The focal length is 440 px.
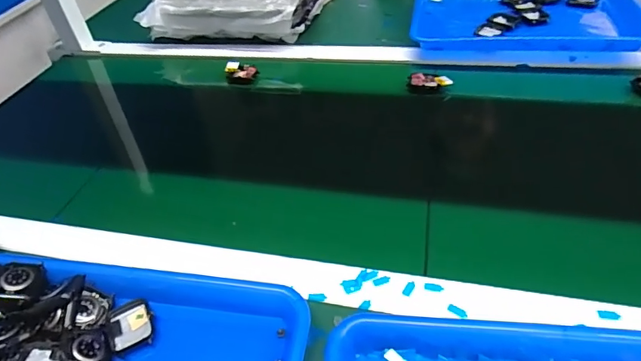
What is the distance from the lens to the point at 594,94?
614 mm

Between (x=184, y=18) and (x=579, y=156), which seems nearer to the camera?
(x=184, y=18)

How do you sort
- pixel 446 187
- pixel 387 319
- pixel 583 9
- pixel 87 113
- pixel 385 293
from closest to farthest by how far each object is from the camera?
pixel 387 319, pixel 385 293, pixel 583 9, pixel 87 113, pixel 446 187

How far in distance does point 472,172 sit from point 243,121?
1.445 metres

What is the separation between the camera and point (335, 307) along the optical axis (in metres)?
0.387

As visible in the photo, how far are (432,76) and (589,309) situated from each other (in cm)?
36.0

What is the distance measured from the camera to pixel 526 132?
1.039 metres

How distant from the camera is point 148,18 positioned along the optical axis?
0.740 m

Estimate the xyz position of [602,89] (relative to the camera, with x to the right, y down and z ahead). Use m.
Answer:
(0.377, -0.122, 0.607)

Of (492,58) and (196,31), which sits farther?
(196,31)

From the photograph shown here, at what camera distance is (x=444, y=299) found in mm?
381

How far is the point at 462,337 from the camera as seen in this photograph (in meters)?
0.337

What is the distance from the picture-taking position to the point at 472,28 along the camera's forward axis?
0.687 meters

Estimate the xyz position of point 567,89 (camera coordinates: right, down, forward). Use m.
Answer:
(0.343, -0.128, 0.629)

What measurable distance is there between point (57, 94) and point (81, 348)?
0.605 metres

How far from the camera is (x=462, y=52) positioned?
669 millimetres

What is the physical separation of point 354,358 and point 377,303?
0.179ft

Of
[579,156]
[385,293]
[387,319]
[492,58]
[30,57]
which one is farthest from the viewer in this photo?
[30,57]

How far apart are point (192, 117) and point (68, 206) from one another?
1331 millimetres

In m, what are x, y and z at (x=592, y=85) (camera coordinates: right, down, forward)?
(0.367, -0.129, 0.613)

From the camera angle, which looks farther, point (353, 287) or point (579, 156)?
point (579, 156)

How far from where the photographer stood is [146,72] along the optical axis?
2.966 ft

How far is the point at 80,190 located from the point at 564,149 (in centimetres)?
104.7
